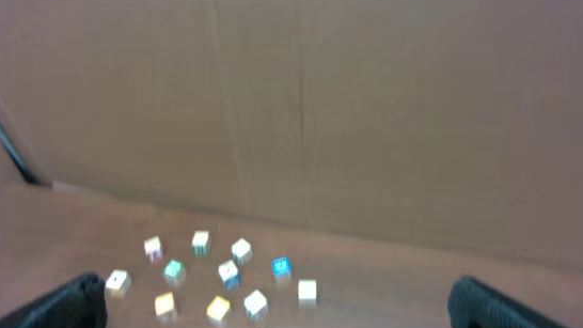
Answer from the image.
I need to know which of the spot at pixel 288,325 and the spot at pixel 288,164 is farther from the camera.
the spot at pixel 288,164
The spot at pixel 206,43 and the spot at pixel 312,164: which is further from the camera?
the spot at pixel 312,164
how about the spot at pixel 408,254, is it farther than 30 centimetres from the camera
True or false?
true
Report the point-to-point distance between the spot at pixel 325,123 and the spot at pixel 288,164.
about 12.2 centimetres
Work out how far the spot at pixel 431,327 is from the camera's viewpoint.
about 56.6 centimetres
